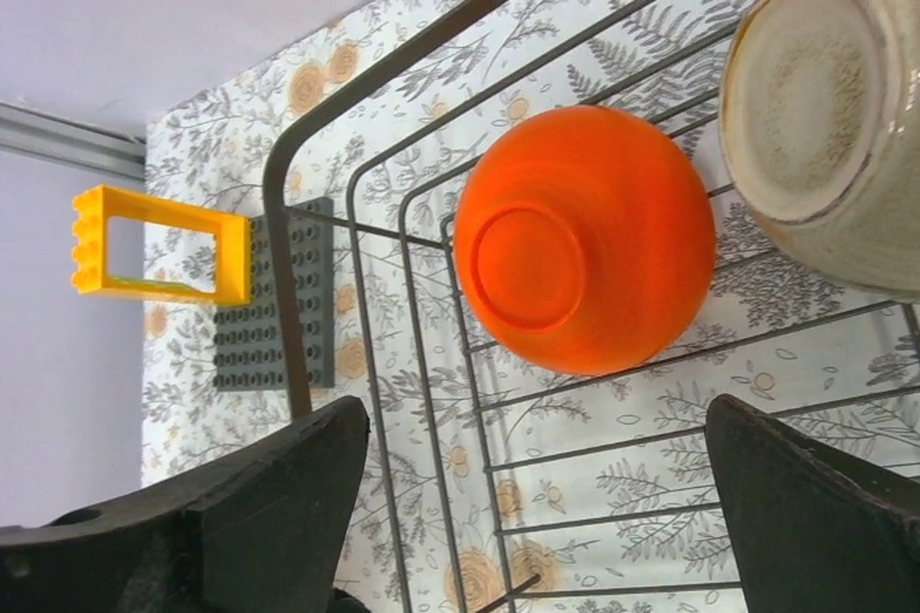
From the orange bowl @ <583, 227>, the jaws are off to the left as seen in the photo.
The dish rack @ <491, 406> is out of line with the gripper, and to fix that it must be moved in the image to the right.
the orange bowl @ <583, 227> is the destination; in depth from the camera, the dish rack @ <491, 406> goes closer
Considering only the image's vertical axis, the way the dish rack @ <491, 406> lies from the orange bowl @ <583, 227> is down.
